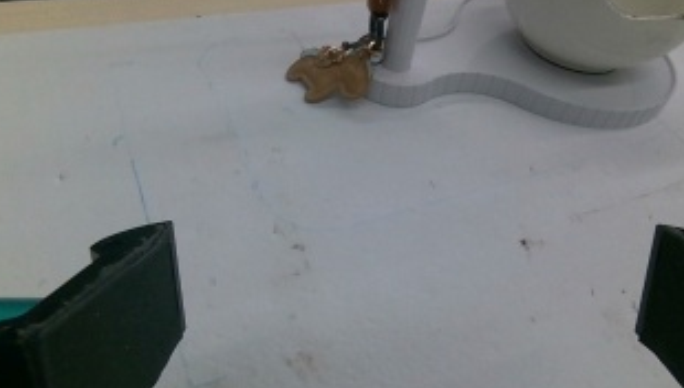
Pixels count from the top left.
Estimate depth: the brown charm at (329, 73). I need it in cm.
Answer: 30.0 centimetres
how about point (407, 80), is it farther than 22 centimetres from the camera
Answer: yes
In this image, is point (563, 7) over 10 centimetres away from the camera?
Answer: yes
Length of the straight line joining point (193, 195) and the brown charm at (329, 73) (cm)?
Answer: 11.7 centimetres
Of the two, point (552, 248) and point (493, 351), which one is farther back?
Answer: point (552, 248)
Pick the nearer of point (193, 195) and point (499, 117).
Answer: point (193, 195)
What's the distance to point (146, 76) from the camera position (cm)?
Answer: 29.6 centimetres
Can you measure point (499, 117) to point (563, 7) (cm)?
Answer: 7.5 centimetres
